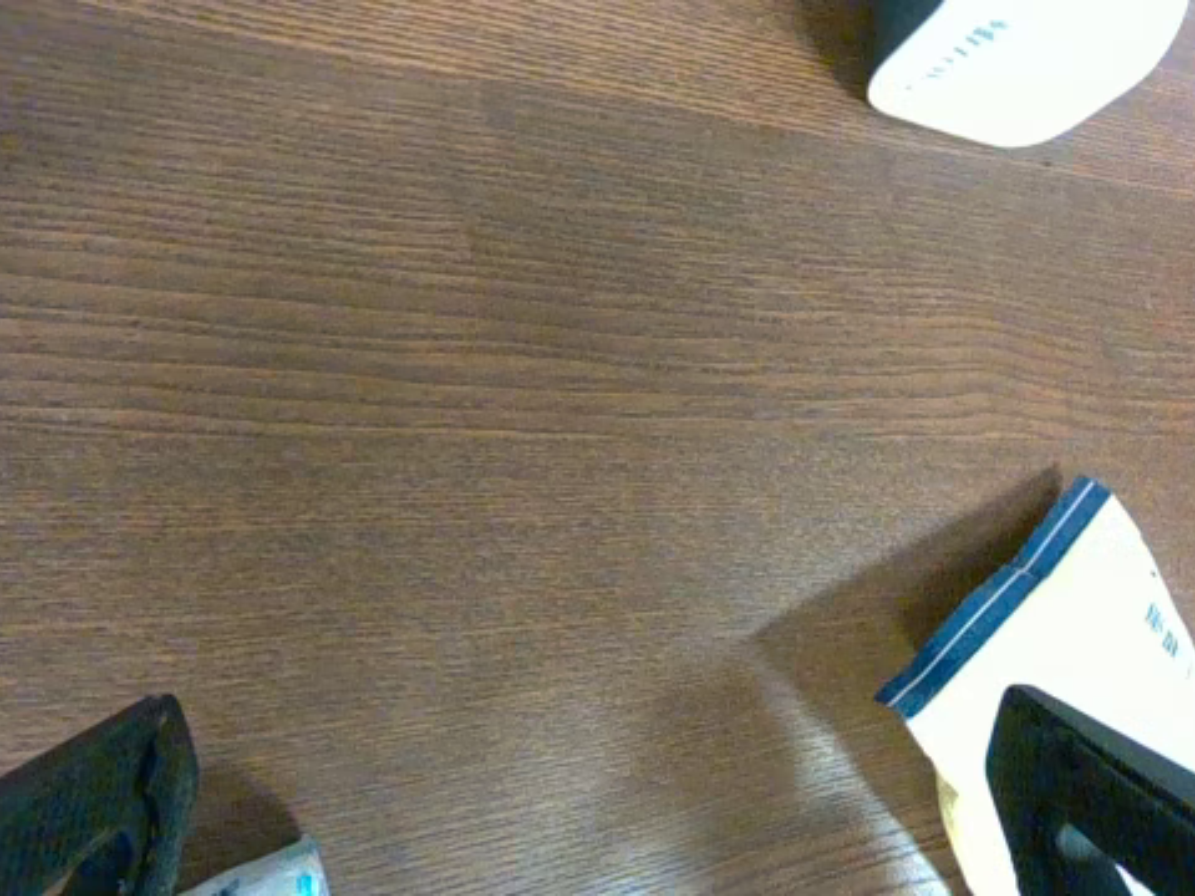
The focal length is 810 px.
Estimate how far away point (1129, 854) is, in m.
0.071
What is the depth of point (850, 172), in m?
0.285
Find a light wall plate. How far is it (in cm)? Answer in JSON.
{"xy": [1002, 70], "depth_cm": 26.6}
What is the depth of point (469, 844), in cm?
21.6
